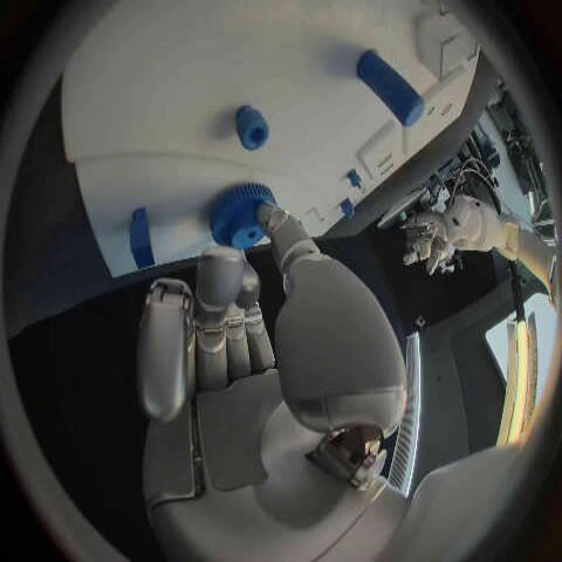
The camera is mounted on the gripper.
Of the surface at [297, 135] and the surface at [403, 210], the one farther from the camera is the surface at [403, 210].
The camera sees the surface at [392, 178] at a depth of 254 mm.
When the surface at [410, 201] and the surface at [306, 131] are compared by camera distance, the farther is the surface at [410, 201].
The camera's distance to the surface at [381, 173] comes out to 192 mm.
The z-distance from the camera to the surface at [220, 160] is 83 mm.
